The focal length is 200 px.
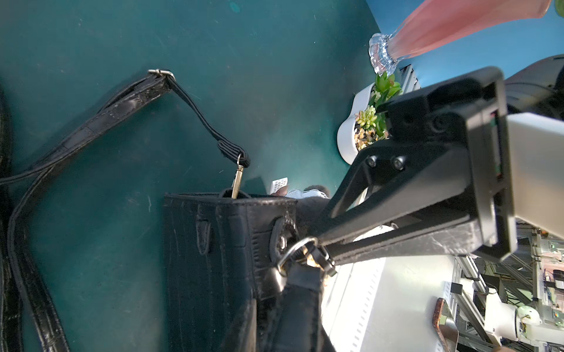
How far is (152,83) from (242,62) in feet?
0.361

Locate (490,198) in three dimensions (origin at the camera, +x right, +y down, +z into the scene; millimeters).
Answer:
(111, 7, 104)

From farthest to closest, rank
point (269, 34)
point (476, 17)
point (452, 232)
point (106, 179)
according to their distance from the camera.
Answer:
point (476, 17) > point (269, 34) > point (106, 179) > point (452, 232)

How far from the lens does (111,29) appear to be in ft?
0.572

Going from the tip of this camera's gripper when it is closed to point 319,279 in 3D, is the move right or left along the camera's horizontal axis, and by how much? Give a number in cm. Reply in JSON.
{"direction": "right", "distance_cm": 1.9}

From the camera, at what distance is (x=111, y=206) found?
16.9 cm

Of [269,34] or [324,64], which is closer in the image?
[269,34]

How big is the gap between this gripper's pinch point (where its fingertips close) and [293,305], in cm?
1.7

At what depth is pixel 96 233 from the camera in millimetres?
162

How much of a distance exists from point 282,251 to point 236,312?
0.041 m

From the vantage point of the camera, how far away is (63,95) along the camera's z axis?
0.156 meters

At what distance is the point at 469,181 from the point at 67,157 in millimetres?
266

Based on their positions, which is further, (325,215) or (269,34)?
(269,34)

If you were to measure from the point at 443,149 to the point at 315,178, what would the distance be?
20.5 cm

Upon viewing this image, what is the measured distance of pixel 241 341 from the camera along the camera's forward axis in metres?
0.066

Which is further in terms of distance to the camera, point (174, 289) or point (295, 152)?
point (295, 152)

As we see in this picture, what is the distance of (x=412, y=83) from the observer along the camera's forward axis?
1.701 ft

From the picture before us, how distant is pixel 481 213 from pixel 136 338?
0.269 metres

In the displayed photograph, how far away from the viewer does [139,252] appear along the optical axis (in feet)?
0.584

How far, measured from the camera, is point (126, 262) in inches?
6.78

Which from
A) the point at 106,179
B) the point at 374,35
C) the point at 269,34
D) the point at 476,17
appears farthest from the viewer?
the point at 374,35

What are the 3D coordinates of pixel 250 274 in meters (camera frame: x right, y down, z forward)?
(-0.016, 0.046, 0.107)

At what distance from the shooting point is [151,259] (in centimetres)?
18.3

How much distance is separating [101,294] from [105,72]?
17.7 centimetres

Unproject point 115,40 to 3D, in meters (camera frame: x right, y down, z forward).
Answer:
(-0.146, -0.120, 0.176)

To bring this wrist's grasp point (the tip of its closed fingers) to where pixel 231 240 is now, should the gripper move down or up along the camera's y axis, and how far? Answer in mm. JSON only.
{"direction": "up", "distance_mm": 21}

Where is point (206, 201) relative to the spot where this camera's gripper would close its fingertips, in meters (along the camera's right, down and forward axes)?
(-0.047, -0.040, 0.032)
